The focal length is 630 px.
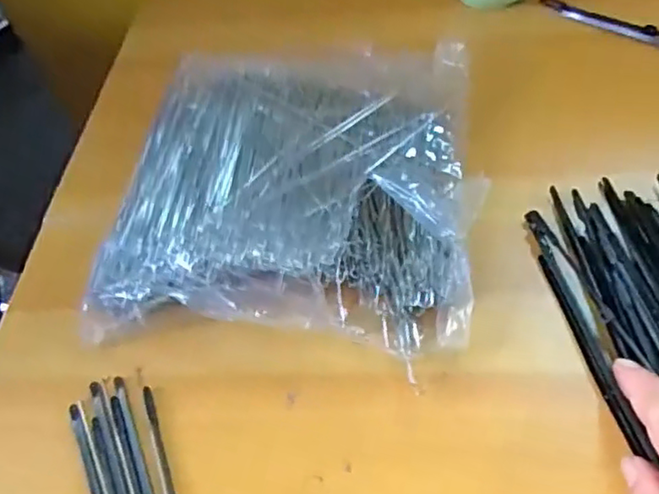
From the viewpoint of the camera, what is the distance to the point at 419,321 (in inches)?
13.11

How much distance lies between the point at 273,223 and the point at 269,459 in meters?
0.132

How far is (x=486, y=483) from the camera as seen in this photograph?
28.3 cm

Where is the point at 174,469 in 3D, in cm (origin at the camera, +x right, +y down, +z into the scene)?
(-7.6, 11.0, 30.5)

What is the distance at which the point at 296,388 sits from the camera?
12.79 inches

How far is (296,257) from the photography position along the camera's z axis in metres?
0.346

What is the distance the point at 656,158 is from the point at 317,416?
0.873 ft

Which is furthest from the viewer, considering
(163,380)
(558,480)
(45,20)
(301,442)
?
(45,20)

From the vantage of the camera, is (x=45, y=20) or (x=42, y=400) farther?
(x=45, y=20)

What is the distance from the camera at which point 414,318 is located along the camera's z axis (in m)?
0.334

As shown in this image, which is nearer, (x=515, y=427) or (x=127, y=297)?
(x=515, y=427)

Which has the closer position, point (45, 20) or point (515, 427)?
point (515, 427)

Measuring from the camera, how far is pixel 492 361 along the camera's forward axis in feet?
1.057

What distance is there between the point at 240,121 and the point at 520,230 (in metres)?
0.192

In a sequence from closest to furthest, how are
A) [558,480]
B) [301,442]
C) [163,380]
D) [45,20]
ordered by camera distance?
1. [558,480]
2. [301,442]
3. [163,380]
4. [45,20]

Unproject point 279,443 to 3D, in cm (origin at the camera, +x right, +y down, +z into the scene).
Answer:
(-2.5, 9.9, 30.8)

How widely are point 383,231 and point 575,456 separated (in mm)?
157

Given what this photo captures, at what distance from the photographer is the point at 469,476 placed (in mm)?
287

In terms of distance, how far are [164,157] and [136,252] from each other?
72 millimetres

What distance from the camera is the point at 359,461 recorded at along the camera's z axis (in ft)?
0.972

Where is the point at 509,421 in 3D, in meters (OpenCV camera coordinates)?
(0.090, 0.087, 0.301)

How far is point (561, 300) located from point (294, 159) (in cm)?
18.1

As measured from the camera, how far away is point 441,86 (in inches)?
17.58
